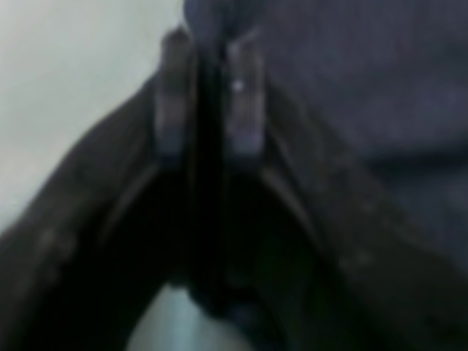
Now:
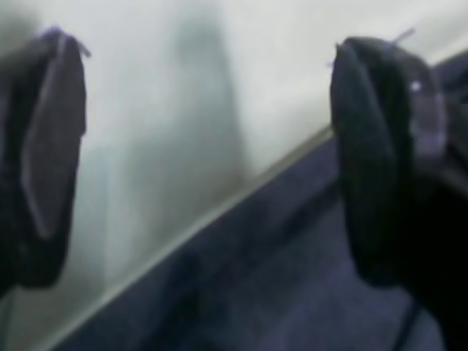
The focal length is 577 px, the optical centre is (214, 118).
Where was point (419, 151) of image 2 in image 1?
on the gripper
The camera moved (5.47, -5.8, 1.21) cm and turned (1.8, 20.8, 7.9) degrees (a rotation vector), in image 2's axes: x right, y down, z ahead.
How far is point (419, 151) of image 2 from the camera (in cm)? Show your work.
Match in image 1: it moves with the camera, so can't triangulate
Depth: about 7.5 cm
